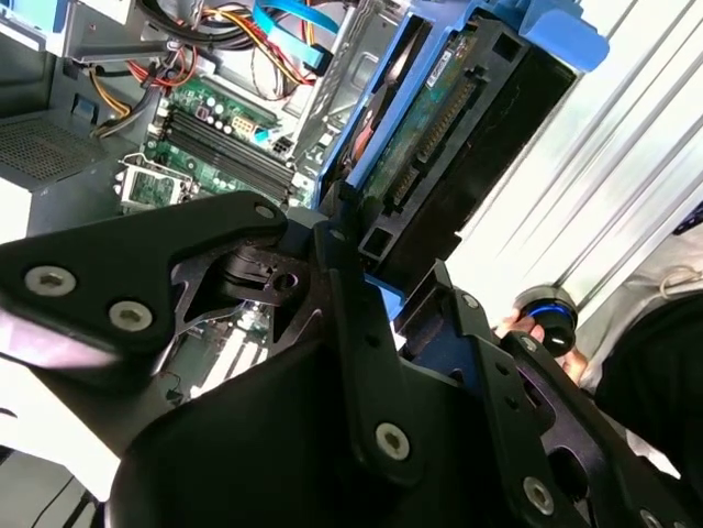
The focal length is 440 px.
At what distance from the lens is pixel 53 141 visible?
383 millimetres

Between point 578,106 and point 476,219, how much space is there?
0.456 ft

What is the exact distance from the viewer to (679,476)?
0.698m

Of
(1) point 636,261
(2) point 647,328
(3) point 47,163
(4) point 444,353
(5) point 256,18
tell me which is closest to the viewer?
(4) point 444,353

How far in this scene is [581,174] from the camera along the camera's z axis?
0.423 metres

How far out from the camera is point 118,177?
16.79 inches

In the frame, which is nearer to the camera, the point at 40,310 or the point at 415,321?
the point at 40,310

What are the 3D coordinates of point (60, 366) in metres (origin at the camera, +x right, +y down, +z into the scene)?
(-0.043, 0.016, 0.064)

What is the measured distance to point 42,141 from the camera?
0.374 meters

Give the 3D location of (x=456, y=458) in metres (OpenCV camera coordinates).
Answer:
(0.019, 0.035, 0.077)

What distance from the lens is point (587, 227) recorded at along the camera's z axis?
44.6cm

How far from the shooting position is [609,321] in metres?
0.735

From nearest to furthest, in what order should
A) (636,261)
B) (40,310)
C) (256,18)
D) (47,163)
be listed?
(40,310)
(256,18)
(47,163)
(636,261)

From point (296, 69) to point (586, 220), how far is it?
32.1 cm

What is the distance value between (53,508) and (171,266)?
172.6cm

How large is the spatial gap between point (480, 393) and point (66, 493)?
5.760 feet

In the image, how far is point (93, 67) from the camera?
0.365 meters

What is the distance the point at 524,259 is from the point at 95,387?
1.523ft

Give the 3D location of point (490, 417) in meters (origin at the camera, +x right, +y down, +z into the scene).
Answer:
(0.026, 0.029, 0.081)

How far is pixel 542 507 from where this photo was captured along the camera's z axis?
6.8 cm

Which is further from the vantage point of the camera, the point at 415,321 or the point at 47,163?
the point at 47,163

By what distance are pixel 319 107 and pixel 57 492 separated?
64.84 inches

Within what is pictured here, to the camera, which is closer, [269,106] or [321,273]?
[321,273]
